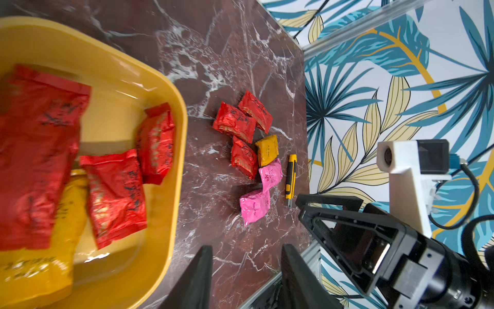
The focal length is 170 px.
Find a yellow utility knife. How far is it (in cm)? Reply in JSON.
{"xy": [292, 161], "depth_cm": 54.8}
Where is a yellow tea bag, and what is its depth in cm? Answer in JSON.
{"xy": [266, 145], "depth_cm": 40.8}
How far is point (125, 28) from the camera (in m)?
0.24
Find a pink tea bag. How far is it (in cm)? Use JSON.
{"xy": [256, 201], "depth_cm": 36.9}
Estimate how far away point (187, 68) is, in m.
0.31
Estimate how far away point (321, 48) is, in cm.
70.5
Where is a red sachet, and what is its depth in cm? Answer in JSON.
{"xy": [117, 204], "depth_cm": 19.2}
